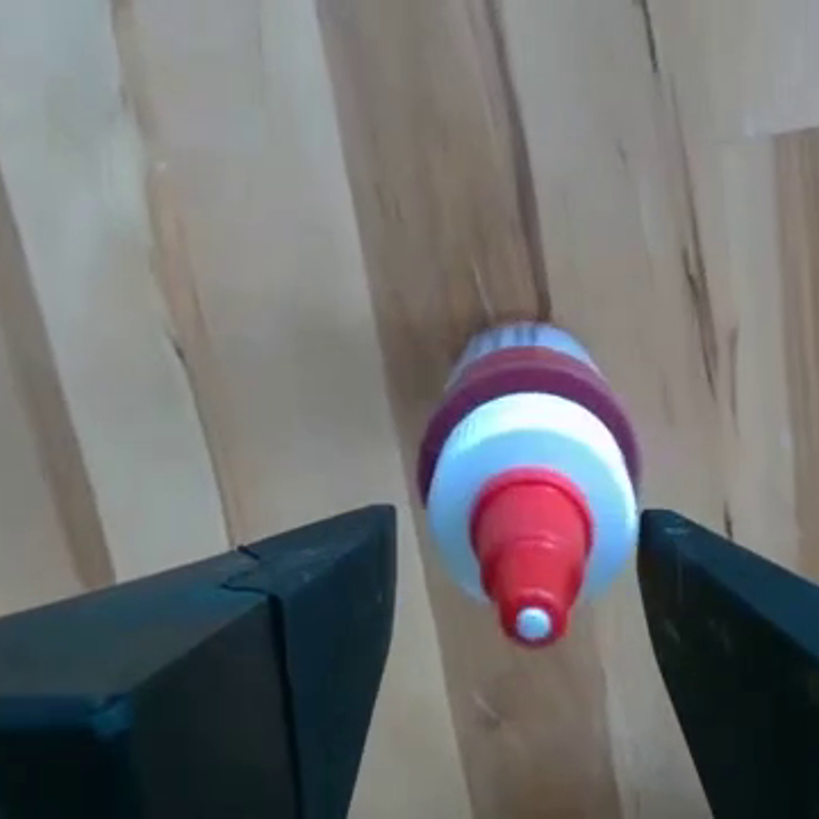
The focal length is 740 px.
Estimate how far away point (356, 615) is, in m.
0.081
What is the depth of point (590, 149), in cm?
17.4
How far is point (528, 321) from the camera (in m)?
0.183
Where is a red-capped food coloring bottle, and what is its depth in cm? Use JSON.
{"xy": [526, 453], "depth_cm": 9.5}
